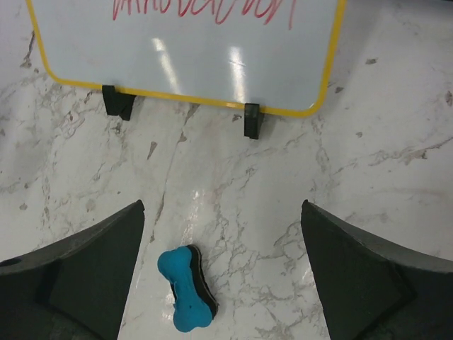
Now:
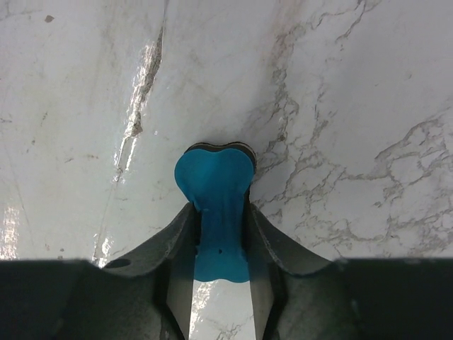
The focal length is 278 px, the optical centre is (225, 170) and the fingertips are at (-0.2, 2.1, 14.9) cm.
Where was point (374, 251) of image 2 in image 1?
[291, 308]
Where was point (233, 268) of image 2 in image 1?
[200, 316]
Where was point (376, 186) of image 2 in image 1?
[279, 262]
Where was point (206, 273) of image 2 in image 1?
[185, 325]
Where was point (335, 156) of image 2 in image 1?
[252, 246]
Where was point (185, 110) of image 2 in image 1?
[174, 228]
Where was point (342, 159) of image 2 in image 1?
[256, 247]
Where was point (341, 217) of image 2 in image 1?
[264, 284]
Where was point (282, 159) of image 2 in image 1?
[224, 249]
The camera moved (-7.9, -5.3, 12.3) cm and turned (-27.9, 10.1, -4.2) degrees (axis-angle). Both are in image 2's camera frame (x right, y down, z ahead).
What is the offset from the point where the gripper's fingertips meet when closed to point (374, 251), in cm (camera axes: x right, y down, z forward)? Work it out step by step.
In image 1: (291, 308)
Lens distortion: small
Corrected for the turn = (291, 308) rotated by (27.9, -10.1, 4.2) degrees = (232, 163)
Parallax in x = 232 - 374 = -142 px
Pixels from centre = 232 - 225 = 7 px
Depth = (focal length · move right - pixels from centre · move ahead) / parallax = (278 · (-7.9) - 7 · 12.3) / (-142) = (-2196.2 - 86.1) / (-142) = -2282.3 / (-142) = 16.1 cm
Right of the camera ≈ 8.8 cm
Down from the camera ≈ 4.8 cm
Offset = (right, down, depth) - fingertips = (8.8, 4.8, 16.1) - (-0.2, 2.1, 14.9) = (9.0, 2.7, 1.2) cm
Between the fingers? no
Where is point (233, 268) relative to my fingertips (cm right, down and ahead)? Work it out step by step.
In image 1: (200, 316)
Lens distortion: small
Corrected for the turn = (200, 316) rotated by (27.9, -10.1, 4.2) degrees = (149, 167)
Parallax in y = 167 - 268 = -101 px
Pixels from centre = 167 - 170 = -3 px
Depth = (focal length · move down - pixels from centre · move ahead) / parallax = (278 · (-5.3) - (-3) · 12.3) / (-101) = (-1473.4 - (-36.9)) / (-101) = -1436.5 / (-101) = 14.2 cm
Right of the camera = (x - centre x) · depth / focal length = (233 - 225) · 14.2 / 278 = 0.4 cm
Down from the camera = (y - centre y) · depth / focal length = (268 - 170) · 14.2 / 278 = 5.0 cm
Offset = (right, down, depth) - fingertips = (0.4, 5.0, 14.2) - (-0.2, 2.1, 14.9) = (0.6, 2.9, -0.7) cm
Between the fingers? maybe
